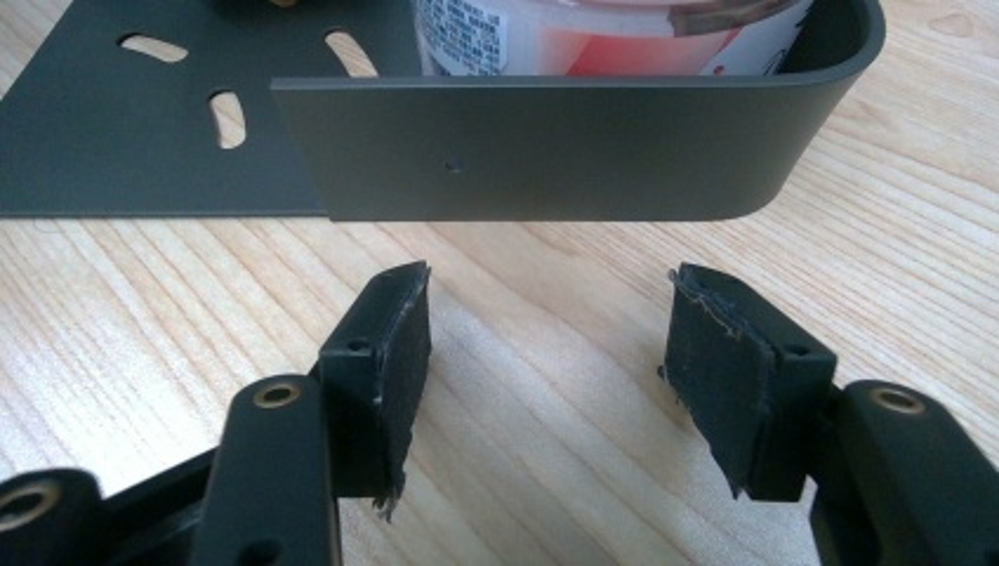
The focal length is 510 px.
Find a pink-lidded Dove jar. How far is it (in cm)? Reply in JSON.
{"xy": [637, 38], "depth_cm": 8.8}
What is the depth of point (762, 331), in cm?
6.8
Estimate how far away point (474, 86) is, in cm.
9.3
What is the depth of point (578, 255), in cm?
12.2
